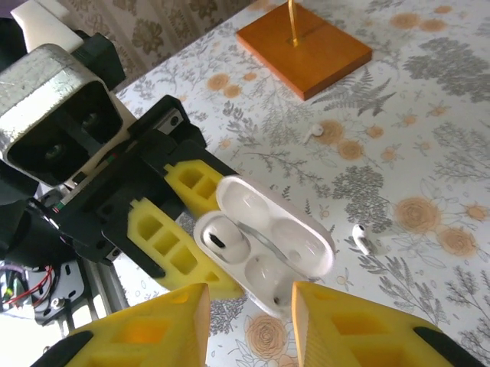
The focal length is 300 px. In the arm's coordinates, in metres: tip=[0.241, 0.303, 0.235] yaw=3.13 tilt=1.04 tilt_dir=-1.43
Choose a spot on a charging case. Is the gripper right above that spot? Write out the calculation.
Charging case: pixel (264, 277)
Where the gripper would land: (271, 314)
Offset right in the image: about -0.002 m
Offset up in the image: about 0.015 m
Image right, in the arm's axes = (cos(yaw), sin(yaw)) = (cos(3.13), sin(3.13)) = (-1.000, 0.012)
Image up, in the arm's axes = (-sin(yaw), cos(yaw)) = (-0.012, -1.000)
Move = offset right * image right + offset up * image up = -0.002 * (-1.000, 0.012) + 0.015 * (-0.012, -1.000) = (0.002, -0.015) m
Target = tip + move = (0.241, 0.303) + (0.002, -0.015) = (0.243, 0.288) m
Distance to move = sqrt(0.002^2 + (-0.015)^2) = 0.015 m
Lined up (within 0.02 m)? 0.015 < 0.02, so yes
